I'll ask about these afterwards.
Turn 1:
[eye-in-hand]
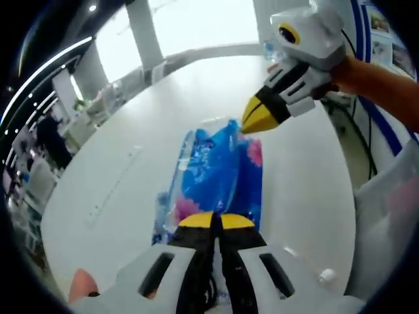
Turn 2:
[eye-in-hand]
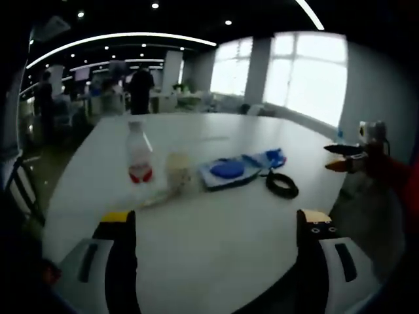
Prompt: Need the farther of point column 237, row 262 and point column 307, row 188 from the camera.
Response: point column 307, row 188

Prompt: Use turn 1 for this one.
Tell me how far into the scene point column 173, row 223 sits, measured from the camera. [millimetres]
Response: approx. 123 mm

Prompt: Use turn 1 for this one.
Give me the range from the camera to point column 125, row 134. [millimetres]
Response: approx. 487 mm

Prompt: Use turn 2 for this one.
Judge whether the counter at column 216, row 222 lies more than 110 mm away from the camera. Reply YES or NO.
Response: YES

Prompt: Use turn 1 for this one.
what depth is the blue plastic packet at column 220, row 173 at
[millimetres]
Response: approx. 140 mm

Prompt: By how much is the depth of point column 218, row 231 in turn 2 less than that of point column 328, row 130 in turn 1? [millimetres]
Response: 75 mm

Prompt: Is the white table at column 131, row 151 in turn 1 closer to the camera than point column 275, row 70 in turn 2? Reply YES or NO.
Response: YES

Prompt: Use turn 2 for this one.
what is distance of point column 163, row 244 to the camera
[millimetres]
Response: approx. 187 mm

